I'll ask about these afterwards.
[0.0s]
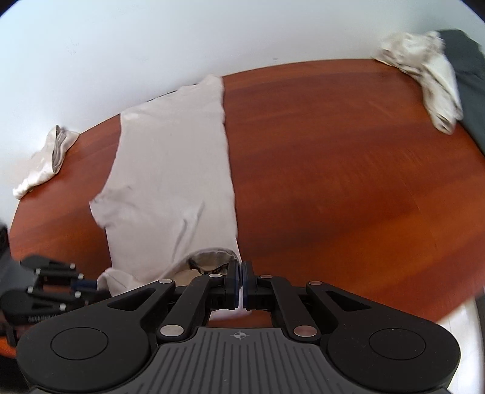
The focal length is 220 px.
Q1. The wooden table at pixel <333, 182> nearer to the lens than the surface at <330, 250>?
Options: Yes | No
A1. No

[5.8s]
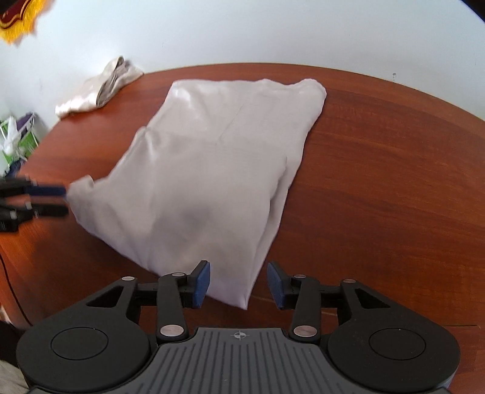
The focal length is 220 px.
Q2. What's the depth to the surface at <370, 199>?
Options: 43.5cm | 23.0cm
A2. 23.0cm

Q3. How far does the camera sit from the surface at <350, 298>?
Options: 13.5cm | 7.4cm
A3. 7.4cm

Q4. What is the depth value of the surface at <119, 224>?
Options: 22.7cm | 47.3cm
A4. 22.7cm

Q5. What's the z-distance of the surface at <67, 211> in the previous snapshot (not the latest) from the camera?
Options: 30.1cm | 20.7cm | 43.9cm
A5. 43.9cm

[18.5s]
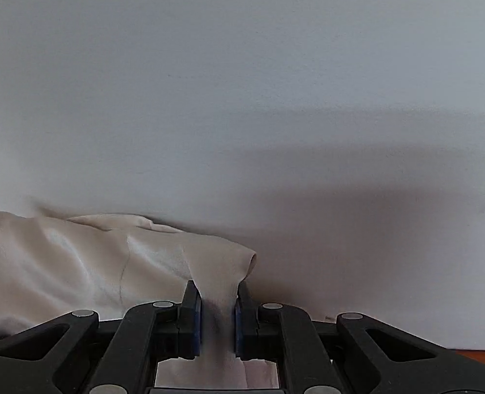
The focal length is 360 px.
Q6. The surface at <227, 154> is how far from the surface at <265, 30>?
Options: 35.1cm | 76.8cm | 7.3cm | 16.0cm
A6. 7.3cm

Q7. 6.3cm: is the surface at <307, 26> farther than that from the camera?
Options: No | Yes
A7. Yes

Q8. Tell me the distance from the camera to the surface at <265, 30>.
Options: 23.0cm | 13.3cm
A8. 13.3cm

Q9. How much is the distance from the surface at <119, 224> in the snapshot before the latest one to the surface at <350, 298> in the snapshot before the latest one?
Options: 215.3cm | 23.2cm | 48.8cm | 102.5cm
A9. 23.2cm

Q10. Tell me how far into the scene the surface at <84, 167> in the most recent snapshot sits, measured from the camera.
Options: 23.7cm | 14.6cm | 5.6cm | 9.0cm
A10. 23.7cm

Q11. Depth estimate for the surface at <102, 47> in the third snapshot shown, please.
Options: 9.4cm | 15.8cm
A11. 15.8cm

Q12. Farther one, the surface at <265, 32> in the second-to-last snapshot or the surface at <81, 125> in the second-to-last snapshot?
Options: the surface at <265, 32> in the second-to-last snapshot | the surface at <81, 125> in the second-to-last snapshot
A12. the surface at <81, 125> in the second-to-last snapshot

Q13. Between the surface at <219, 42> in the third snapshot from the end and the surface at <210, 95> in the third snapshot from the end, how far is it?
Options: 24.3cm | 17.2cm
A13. 17.2cm

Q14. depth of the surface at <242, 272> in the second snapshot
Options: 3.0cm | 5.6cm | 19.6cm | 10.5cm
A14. 19.6cm

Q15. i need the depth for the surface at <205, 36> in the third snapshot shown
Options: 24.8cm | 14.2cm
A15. 14.2cm

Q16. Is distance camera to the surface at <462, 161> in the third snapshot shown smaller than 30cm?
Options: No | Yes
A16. Yes

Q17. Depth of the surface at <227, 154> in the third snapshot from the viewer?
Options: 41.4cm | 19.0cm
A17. 19.0cm

